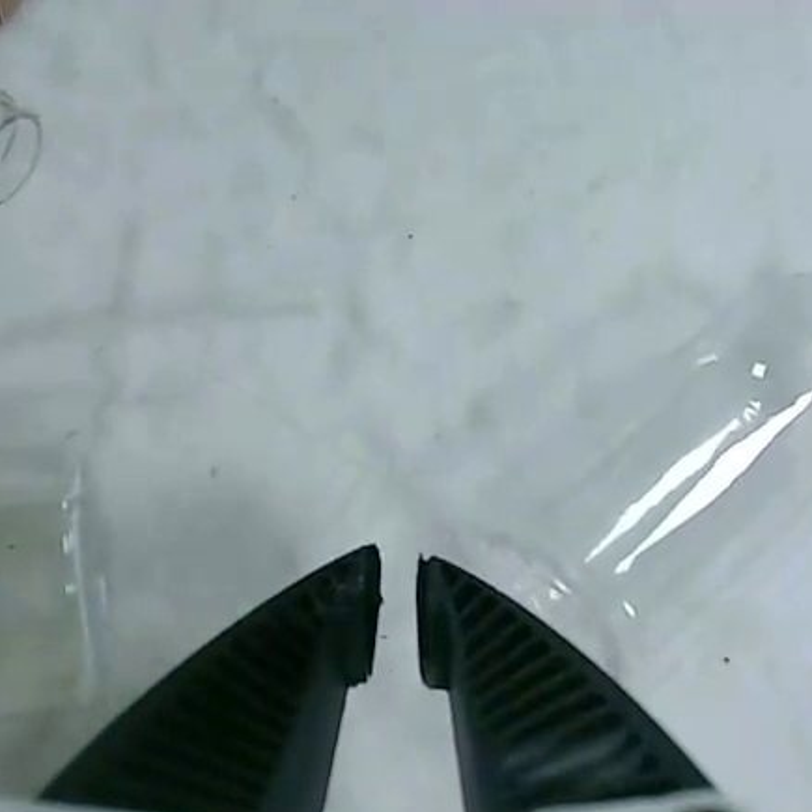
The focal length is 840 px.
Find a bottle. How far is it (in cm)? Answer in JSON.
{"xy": [738, 430], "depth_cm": 18.7}
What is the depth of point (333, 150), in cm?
18.3
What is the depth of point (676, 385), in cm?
18.7
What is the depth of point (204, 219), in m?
0.17
